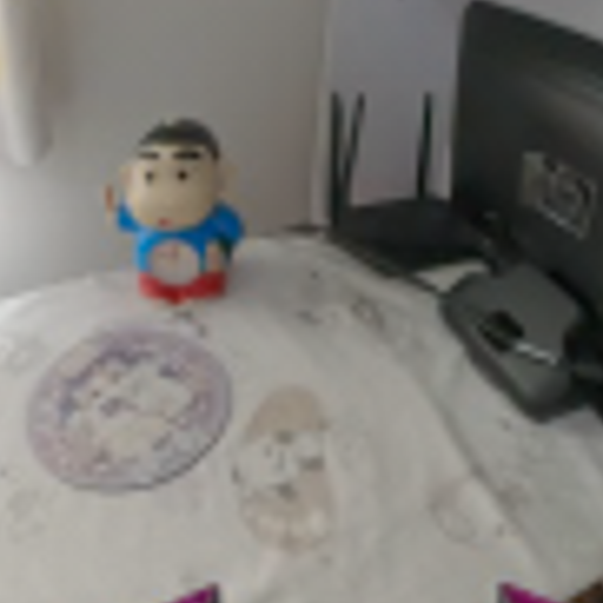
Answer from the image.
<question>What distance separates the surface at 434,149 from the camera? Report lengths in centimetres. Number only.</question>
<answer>111.6</answer>
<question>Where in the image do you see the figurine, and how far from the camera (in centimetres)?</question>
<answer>188,215, 62.6 centimeters</answer>
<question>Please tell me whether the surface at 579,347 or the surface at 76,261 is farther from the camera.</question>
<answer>surface at 76,261</answer>
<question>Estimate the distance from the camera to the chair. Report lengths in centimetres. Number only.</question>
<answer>Not in view.</answer>
